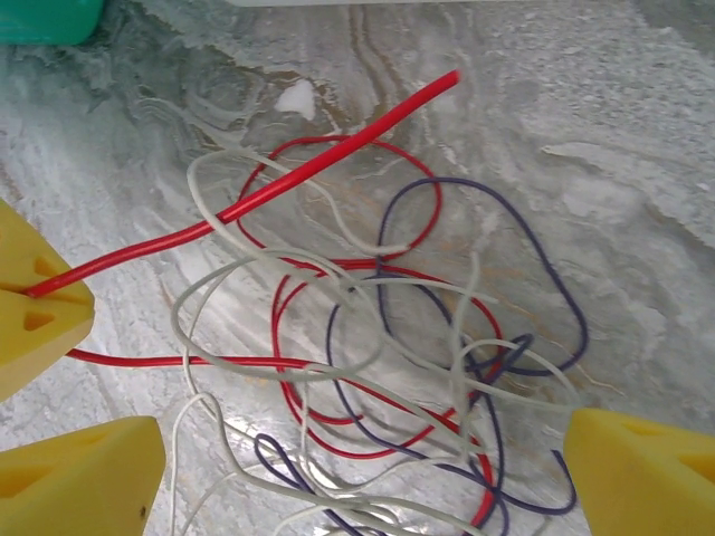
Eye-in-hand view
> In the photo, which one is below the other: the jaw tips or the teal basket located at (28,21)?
the jaw tips
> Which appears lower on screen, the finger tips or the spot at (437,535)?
the spot at (437,535)
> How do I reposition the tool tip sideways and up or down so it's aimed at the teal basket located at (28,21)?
left by 17.1 centimeters / up by 9.2 centimeters
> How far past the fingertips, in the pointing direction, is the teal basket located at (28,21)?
approximately 18.8 centimeters
